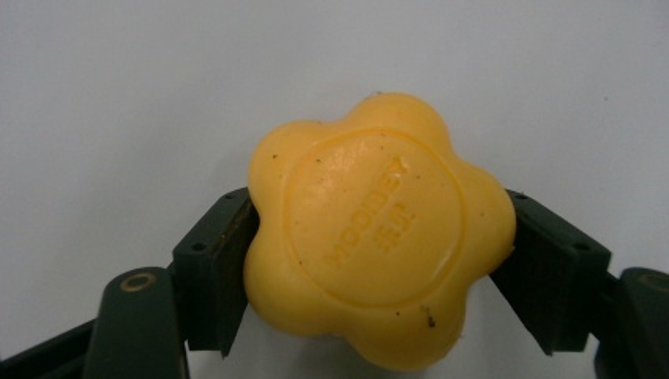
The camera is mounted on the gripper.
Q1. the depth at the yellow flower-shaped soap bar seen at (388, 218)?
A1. 0.065 m

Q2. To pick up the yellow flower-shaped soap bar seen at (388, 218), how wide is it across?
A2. 0.055 m

